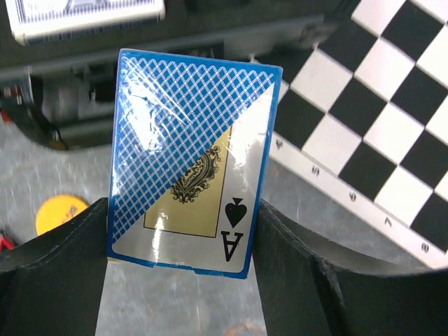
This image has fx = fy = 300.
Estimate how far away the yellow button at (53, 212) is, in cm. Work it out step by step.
Actual size ≈ 4.1 cm
Endpoints: (36, 222), (79, 198)
Size in the image = sqrt((79 - 36)^2 + (222 - 198)^2) = 49 px
Distance from the camera = focal length * actual size / size in the image = 300 * 4.1 / 49 = 25.1 cm
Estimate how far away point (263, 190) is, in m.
0.247
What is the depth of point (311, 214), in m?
0.248
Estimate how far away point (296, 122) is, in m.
0.244
